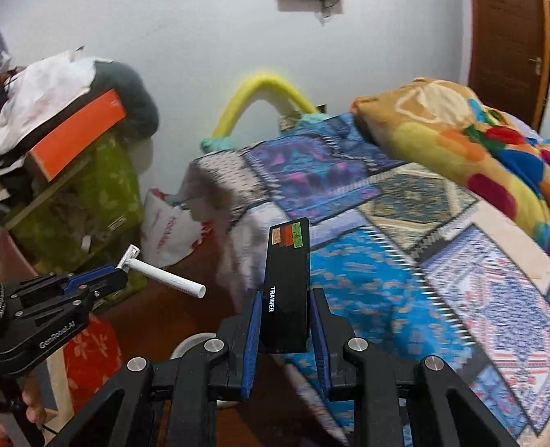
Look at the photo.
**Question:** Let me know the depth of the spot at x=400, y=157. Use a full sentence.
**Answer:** The estimated depth of the spot at x=400, y=157 from the camera is 570 millimeters.

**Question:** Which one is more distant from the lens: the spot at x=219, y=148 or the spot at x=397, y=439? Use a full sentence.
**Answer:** Between the spot at x=397, y=439 and the spot at x=219, y=148, the one that lies farther from the camera is the spot at x=219, y=148.

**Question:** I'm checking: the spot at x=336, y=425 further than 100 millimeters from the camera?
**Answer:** Yes

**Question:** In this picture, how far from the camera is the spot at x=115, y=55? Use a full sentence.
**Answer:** The spot at x=115, y=55 appears at a camera distance of 673 millimeters.

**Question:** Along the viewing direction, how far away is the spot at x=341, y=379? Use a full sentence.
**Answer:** From the viewpoint of this photo, the spot at x=341, y=379 is 61 millimeters away.

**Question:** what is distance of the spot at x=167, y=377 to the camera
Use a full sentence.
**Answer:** Along the camera's viewing axis, the spot at x=167, y=377 is 62 millimeters out.

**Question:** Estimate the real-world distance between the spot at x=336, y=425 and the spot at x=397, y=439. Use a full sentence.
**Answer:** As the crow flies, the spot at x=336, y=425 to the spot at x=397, y=439 is 326 millimeters.

